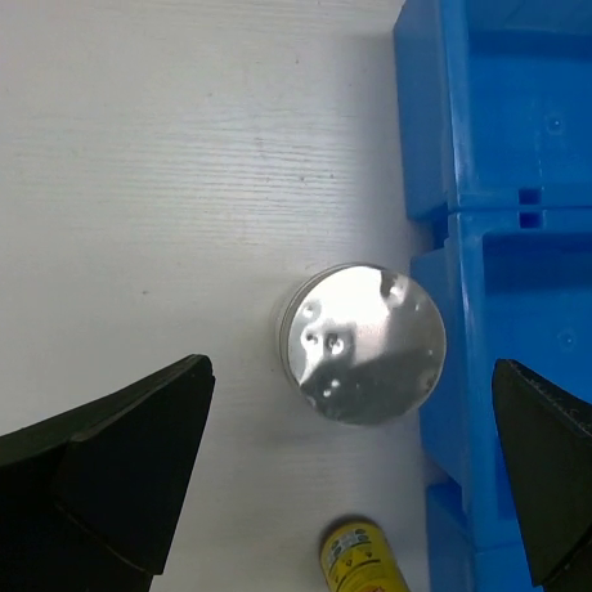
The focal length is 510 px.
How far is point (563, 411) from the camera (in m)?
0.098
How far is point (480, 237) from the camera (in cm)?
22.4
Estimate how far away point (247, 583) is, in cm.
31.5
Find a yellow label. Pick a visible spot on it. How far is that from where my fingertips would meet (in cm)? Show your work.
Where the fingertips would meet: at (349, 369), depth ≈ 14.9 cm
Yellow label: at (366, 582), depth ≈ 25.4 cm
Forward = object depth - fingertip depth = 25.4 - 14.9 = 10.5 cm
Right of the fingertips ≈ 0.5 cm
Down from the fingertips ≈ 12.0 cm
Straight-line distance = sqrt(forward^2 + right^2 + down^2) = sqrt(10.5^2 + 0.5^2 + 12.0^2) = 16.0 cm
